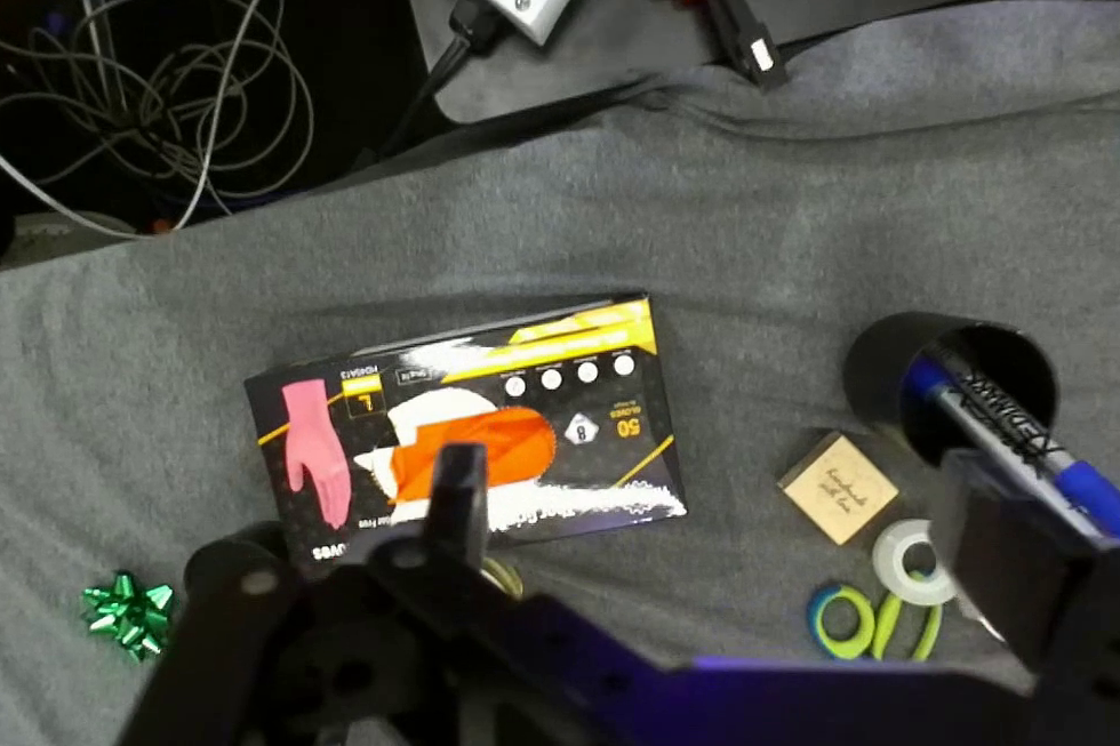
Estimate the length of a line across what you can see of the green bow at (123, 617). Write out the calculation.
Real span ≈ 4.2 cm
Edges: (116, 642), (135, 580)
Span in the image = √((135 - 116)² + (642 - 580)²) = 65 px
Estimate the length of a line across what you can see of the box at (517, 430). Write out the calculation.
Real span ≈ 23.4 cm
Edges: (271, 476), (665, 403)
Span in the image = √((665 - 271)² + (476 - 403)²) = 401 px
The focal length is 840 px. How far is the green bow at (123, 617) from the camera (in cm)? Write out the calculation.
Depth = focal length · real span / span in the image = 840 · 4.2 / 65 = 54.3 cm
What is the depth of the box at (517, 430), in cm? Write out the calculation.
Depth = focal length · real span / span in the image = 840 · 23.4 / 401 = 49.0 cm
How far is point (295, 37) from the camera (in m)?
1.188
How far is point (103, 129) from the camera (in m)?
1.204
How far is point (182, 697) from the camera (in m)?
0.087
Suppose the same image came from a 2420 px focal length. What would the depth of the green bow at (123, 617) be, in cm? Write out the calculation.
Depth = focal length · real span / span in the image = 2420 · 4.2 / 65 = 156.4 cm
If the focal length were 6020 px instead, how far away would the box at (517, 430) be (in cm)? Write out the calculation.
Depth = focal length · real span / span in the image = 6020 · 23.4 / 401 = 351.3 cm
